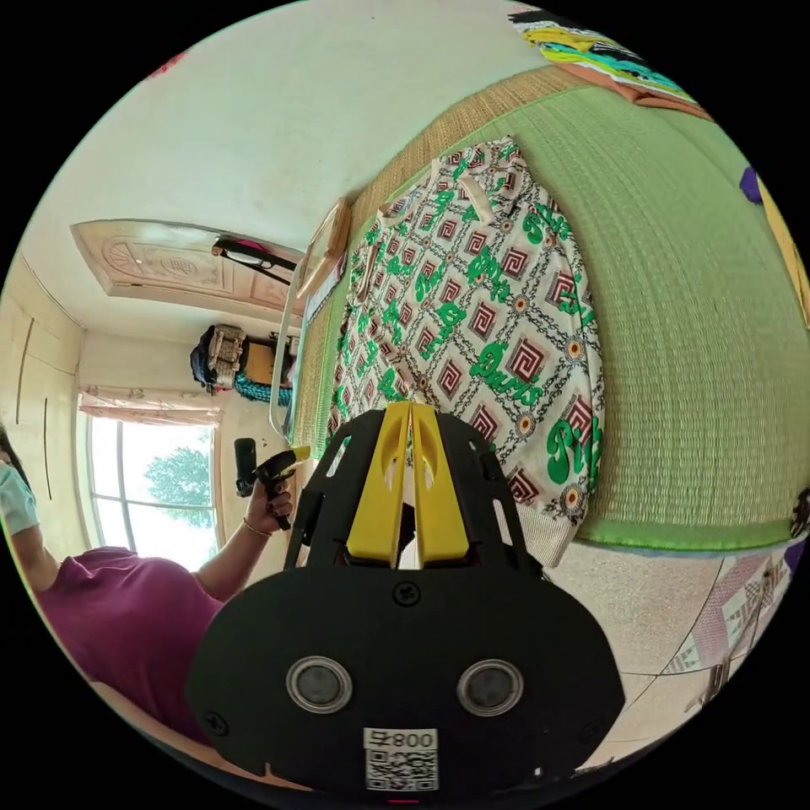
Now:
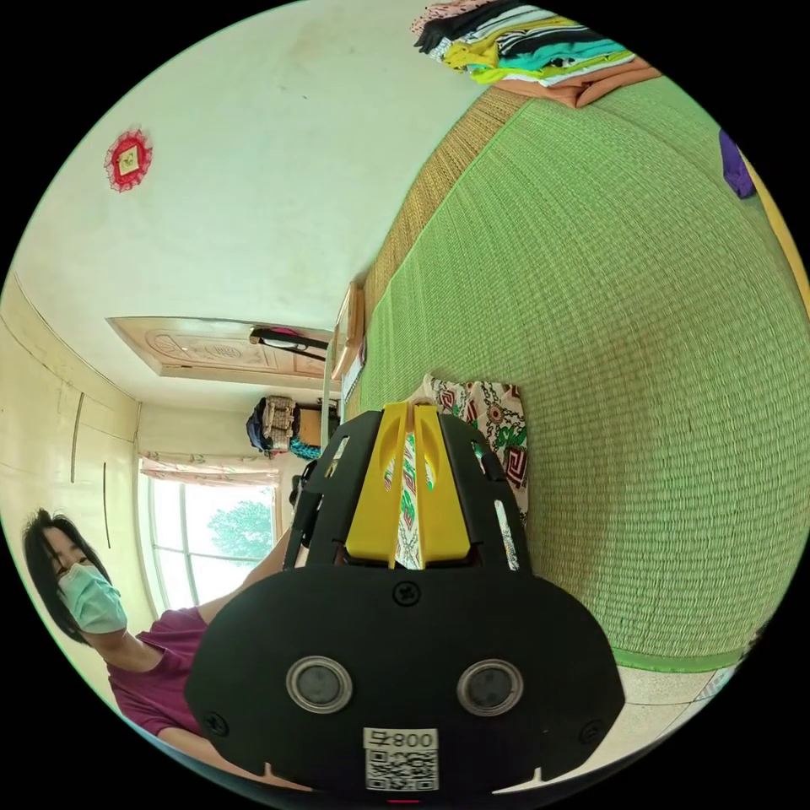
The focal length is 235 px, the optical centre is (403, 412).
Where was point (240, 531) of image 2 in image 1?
[177, 480]
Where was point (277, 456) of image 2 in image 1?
[219, 393]
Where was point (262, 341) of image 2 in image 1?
[225, 253]
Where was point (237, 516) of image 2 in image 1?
[174, 465]
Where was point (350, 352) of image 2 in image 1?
[326, 266]
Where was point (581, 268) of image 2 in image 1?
[619, 191]
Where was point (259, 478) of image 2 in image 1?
[198, 416]
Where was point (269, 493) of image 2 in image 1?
[208, 438]
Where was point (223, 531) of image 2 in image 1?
[160, 481]
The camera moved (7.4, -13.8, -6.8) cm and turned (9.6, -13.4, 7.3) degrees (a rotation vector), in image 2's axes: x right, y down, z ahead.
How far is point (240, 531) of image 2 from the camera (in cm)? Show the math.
In image 1: (177, 480)
Lens distortion: too large to triangulate
Estimated depth ~ 276.0 cm
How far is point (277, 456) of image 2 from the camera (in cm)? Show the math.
In image 1: (219, 393)
Lens distortion: too large to triangulate
Estimated depth ~ 304.8 cm
